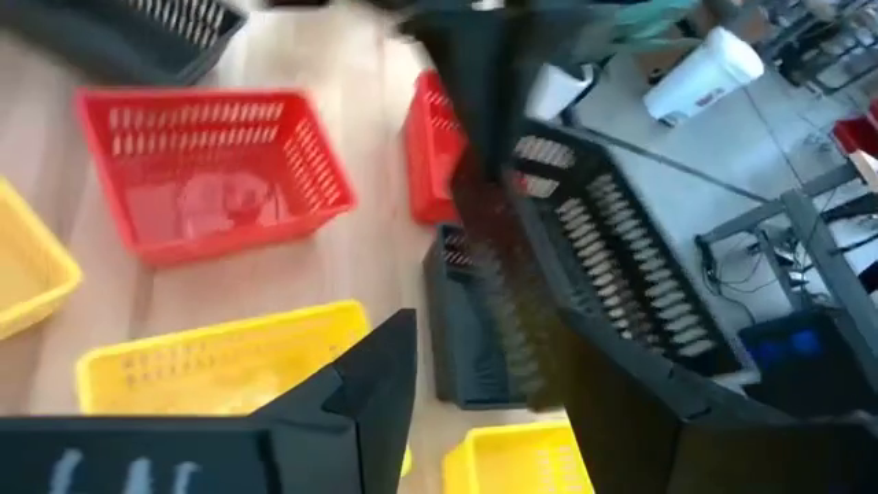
Suppose the black basket at x=139, y=41 gets nudged to the right in the picture; would it end up more centred?

Yes.

Which side of the image has the black basket at x=139, y=41 in it, left or right?

Left.

Where should a text box go to avoid covering the yellow basket at x=41, y=275, right or left?

Right.

